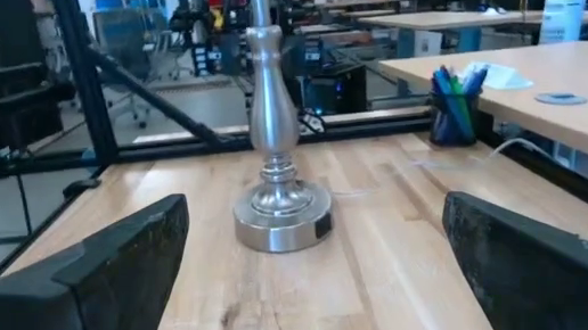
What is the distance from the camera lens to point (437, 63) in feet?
3.678

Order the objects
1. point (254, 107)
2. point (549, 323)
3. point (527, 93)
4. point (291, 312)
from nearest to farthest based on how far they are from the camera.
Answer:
point (549, 323) < point (291, 312) < point (254, 107) < point (527, 93)

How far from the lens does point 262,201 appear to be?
453 mm

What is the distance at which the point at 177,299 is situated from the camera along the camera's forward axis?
0.365 meters

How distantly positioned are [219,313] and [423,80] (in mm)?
803

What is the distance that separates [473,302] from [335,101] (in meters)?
2.455

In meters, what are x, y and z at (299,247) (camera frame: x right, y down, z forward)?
(0.005, 0.094, 0.425)

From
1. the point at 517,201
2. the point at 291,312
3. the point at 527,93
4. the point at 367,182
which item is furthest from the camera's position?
the point at 527,93

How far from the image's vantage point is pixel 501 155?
2.031 ft

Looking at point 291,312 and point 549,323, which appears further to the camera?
point 291,312

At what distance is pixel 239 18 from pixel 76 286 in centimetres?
50.3

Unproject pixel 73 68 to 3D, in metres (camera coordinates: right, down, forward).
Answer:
(-0.411, -0.179, 0.660)

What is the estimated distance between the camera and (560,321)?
72mm

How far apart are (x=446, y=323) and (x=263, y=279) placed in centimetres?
17.4

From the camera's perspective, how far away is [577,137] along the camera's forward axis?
50.6 cm

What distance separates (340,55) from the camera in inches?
125.99

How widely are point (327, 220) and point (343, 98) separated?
7.863 feet

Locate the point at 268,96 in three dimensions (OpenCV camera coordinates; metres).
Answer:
(-0.029, -0.077, 0.407)

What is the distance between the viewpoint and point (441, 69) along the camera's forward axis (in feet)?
2.180

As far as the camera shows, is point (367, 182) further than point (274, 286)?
Yes

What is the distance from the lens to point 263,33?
38.9 cm

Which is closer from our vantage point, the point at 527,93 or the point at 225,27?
the point at 225,27

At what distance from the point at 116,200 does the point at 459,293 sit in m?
0.510
